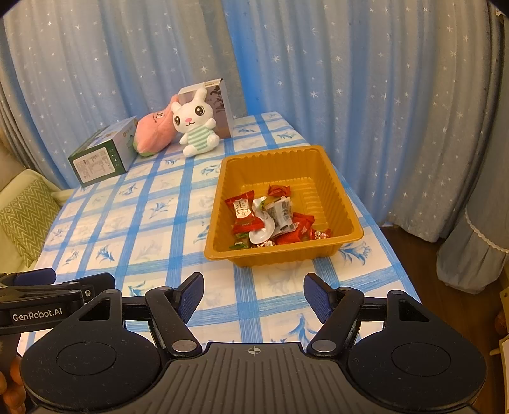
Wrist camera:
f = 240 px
(1) Does reaching the pink plush at 156,131 with the camera take a longer move than reaching the red snack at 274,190?
Solution: yes
(2) If the white bunny plush at 193,119 were mistakenly moved to exactly where the red snack is, would it shift to the right or left?
Solution: right
